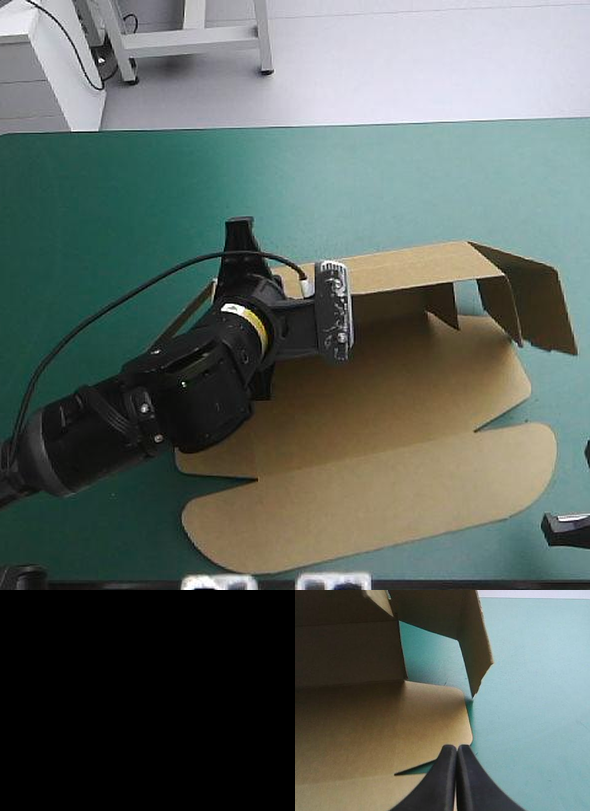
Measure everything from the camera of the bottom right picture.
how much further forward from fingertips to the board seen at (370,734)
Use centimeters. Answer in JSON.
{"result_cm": 18.3}
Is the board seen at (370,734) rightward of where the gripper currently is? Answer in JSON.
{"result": false}
